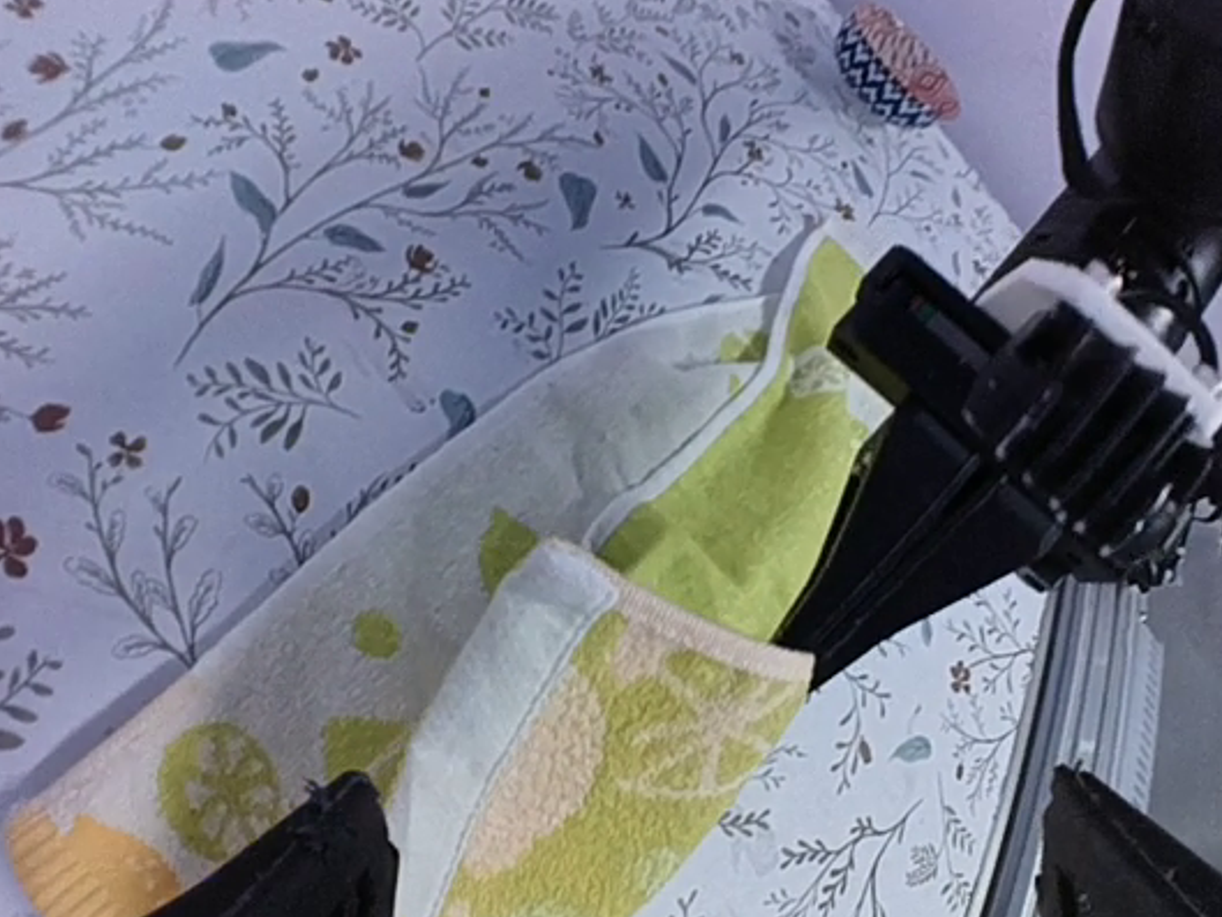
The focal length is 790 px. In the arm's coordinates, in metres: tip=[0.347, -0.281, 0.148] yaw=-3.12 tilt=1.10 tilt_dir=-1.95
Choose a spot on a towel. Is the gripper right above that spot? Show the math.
Towel: at (560, 714)
Spot straight below the gripper: (493, 819)
Gap right in the image ~ 0.008 m
Gap up in the image ~ 0.023 m
Image right, in the arm's axes = (cos(yaw), sin(yaw)) = (cos(-3.12), sin(-3.12)) = (-1.000, -0.022)
Image up, in the arm's axes = (-sin(yaw), cos(yaw)) = (0.022, -1.000)
Move = gap right * image right + gap up * image up = 0.008 * (-1.000, -0.022) + 0.023 * (0.022, -1.000) = (-0.007, -0.023) m
New position = tip + move = (0.347, -0.281) + (-0.007, -0.023) = (0.340, -0.304) m
Length of the move = sqrt((-0.007)**2 + (-0.023)**2) = 0.024 m
Lined up (within 0.02 m)? 0.024 >= 0.02, so no
